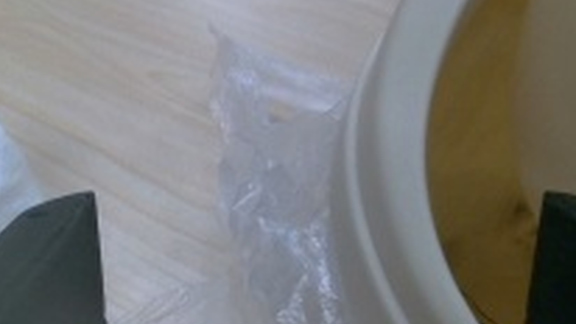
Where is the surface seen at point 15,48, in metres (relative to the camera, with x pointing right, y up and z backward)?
(-0.141, 0.058, -0.311)

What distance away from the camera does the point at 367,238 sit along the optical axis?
0.09 metres

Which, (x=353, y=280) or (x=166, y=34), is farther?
(x=166, y=34)

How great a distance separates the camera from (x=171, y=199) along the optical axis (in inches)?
10.14

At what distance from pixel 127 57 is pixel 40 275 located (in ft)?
0.82

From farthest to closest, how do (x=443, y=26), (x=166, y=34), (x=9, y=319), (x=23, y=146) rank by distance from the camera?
(x=166, y=34), (x=23, y=146), (x=443, y=26), (x=9, y=319)

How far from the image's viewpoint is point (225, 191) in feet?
0.85

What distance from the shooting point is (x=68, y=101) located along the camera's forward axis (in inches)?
11.41

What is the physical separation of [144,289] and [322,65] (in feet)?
0.47

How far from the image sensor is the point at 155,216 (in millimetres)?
252

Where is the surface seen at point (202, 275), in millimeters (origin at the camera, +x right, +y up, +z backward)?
(-34, -45, -236)

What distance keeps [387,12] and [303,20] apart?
0.04m

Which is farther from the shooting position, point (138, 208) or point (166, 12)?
point (166, 12)

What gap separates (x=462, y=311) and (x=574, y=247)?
0.072 ft

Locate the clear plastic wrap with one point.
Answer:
(272, 275)

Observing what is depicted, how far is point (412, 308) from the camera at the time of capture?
8.3cm

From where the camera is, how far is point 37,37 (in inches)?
12.42

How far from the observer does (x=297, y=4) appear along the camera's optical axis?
33.4 cm
